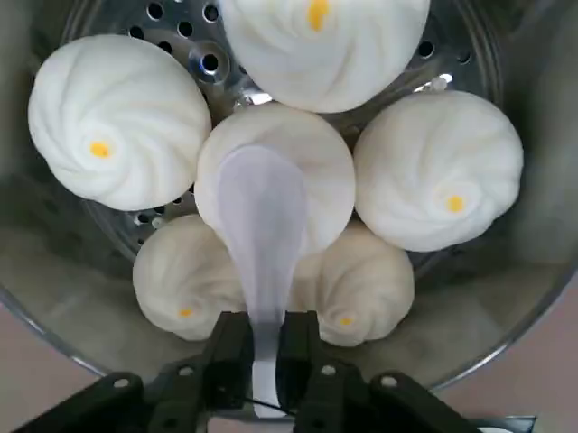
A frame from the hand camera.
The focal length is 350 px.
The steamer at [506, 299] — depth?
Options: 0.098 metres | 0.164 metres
0.164 metres
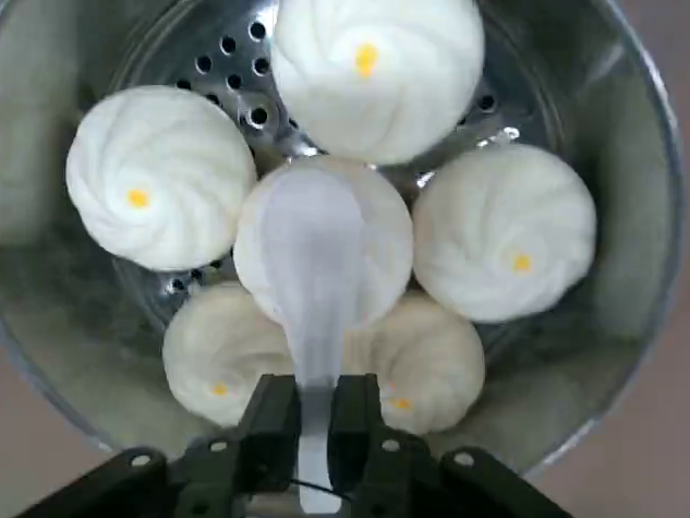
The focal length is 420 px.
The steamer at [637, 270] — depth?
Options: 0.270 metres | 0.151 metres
0.151 metres
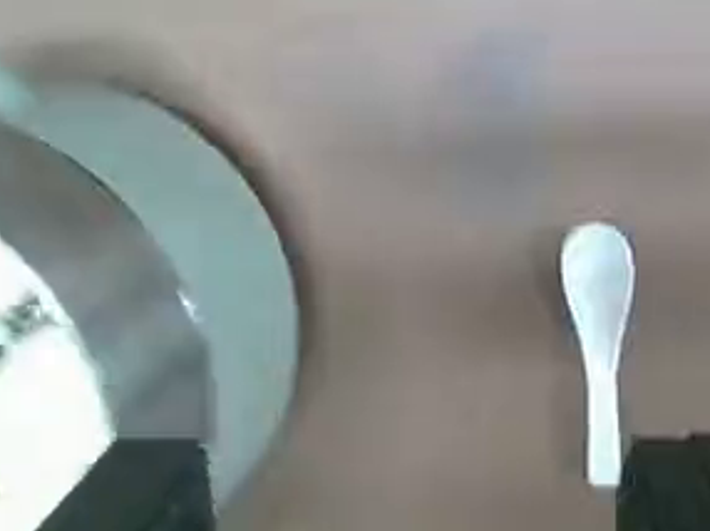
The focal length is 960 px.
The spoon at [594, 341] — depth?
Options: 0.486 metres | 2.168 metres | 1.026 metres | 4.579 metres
0.486 metres
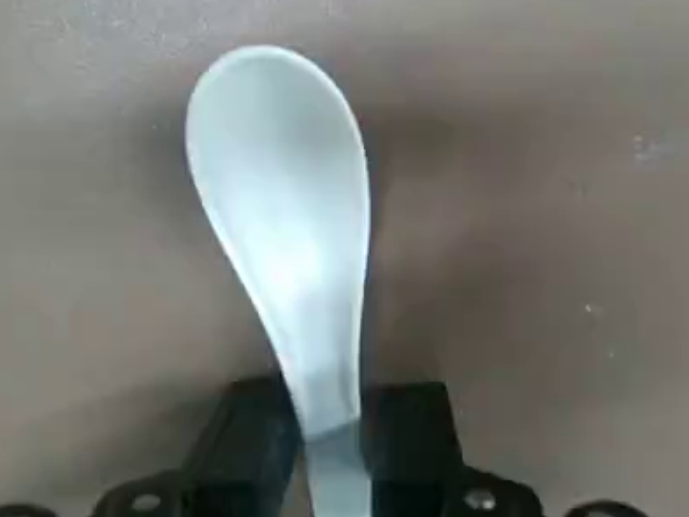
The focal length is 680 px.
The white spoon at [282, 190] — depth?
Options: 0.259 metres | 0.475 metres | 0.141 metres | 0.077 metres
0.141 metres
